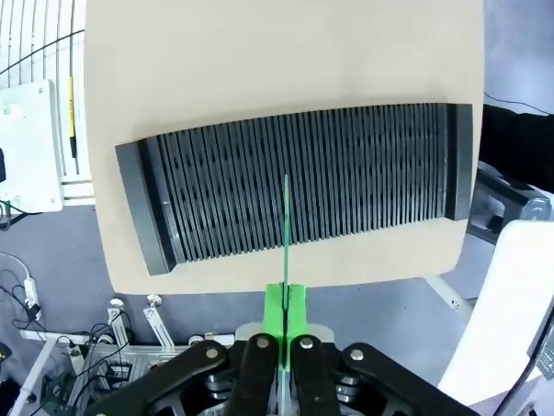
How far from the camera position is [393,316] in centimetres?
175.4

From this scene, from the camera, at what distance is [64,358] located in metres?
1.546

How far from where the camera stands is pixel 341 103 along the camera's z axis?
0.430 meters

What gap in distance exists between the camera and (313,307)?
1.655m

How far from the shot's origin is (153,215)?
1.315 ft

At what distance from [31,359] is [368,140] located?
2.300 m

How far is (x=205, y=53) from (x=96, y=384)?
1.639 meters

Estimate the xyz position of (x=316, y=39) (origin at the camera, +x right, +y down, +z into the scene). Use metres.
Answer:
(0.052, -0.225, 0.396)

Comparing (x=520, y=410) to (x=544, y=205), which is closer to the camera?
(x=544, y=205)

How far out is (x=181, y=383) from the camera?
8.7 cm

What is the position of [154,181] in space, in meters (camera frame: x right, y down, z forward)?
(-0.158, -0.035, 0.404)

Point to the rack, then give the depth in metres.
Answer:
[371,178], 0.447 metres

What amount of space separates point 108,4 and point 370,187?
44.8cm

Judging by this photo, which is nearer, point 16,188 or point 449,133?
point 449,133

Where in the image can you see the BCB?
(286, 234)

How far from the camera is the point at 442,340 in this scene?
1903 mm

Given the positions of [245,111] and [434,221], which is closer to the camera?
[245,111]

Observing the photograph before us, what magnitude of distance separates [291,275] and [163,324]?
1312mm

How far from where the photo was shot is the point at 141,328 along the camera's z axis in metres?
1.534
